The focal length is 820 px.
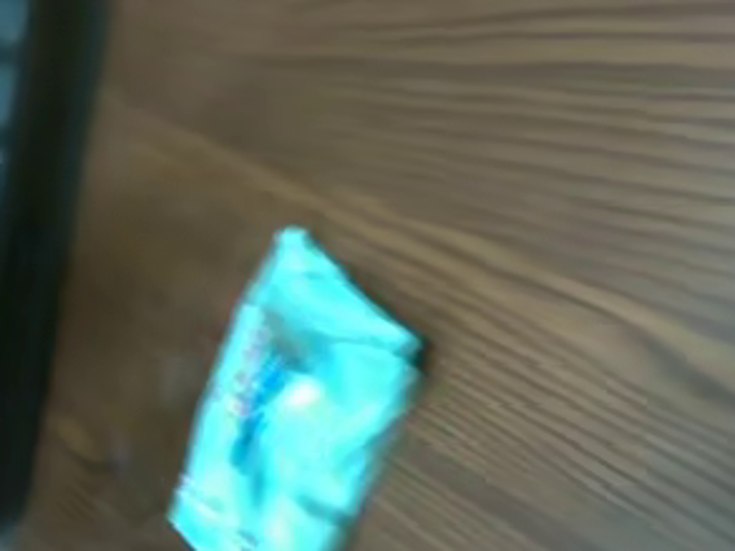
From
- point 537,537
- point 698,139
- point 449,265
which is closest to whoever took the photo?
point 698,139

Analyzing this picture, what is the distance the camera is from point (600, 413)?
0.793ft

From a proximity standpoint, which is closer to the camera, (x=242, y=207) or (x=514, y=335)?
(x=514, y=335)

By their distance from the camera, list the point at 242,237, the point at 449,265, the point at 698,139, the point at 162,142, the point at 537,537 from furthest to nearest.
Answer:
1. the point at 162,142
2. the point at 242,237
3. the point at 449,265
4. the point at 537,537
5. the point at 698,139

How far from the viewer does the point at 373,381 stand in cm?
27.5

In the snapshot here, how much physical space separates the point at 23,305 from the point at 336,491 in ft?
0.724

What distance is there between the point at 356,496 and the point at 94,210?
0.211 m

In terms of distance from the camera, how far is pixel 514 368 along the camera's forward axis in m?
0.262

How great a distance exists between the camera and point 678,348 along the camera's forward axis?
227 mm

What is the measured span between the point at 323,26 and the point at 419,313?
120 millimetres

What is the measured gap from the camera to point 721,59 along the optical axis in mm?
224

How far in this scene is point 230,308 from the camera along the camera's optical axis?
1.157 feet

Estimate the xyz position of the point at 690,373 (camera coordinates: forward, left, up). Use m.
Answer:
(0.225, -0.092, -0.028)

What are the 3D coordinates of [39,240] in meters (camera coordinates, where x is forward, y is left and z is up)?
(0.429, 0.164, 0.017)

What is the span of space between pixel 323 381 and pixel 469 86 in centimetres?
11.1

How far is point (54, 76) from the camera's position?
16.39 inches

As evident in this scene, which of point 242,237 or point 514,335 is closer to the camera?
point 514,335

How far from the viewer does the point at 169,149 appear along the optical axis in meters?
0.382

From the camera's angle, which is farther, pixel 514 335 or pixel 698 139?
pixel 514 335

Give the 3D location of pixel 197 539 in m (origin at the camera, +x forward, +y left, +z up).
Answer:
(0.315, 0.065, -0.102)

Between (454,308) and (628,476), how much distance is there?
0.081 meters

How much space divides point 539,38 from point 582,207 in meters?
0.057

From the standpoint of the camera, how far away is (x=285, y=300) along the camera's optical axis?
303 mm
